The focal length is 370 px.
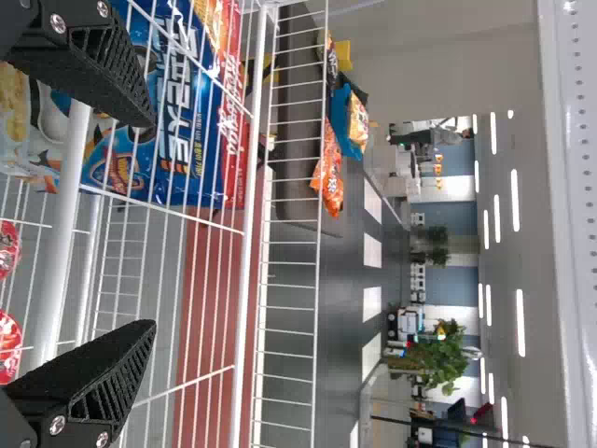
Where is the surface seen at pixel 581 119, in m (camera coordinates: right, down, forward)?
(0.279, -0.103, 0.364)

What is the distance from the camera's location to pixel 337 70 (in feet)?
4.787

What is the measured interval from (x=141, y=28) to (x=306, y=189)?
2.707 ft

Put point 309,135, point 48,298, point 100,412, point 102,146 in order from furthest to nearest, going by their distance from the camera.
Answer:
point 309,135
point 102,146
point 48,298
point 100,412

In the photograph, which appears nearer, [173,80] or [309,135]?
[173,80]

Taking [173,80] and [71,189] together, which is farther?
[173,80]

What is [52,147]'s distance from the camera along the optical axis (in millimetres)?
418

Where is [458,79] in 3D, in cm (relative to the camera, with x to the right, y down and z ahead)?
(72.8, -66.6, 170.7)

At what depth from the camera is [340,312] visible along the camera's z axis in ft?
14.371

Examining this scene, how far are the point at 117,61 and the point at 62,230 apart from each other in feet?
0.527

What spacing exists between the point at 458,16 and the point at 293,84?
2.648ft

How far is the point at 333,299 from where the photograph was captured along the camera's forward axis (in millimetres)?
4185

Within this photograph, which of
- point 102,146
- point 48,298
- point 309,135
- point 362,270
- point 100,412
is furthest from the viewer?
point 362,270

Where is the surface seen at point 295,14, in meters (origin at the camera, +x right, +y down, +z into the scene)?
(-0.024, -0.666, 1.170)

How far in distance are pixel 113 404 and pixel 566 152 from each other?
0.426m

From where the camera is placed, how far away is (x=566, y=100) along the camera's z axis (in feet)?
1.219

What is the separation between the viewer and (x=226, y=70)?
1.526ft

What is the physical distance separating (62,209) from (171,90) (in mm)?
231

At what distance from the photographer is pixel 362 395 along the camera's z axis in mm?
5158

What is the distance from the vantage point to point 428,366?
21.181 feet

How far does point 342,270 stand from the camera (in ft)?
14.823

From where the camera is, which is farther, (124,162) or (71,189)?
(124,162)

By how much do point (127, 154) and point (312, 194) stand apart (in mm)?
859
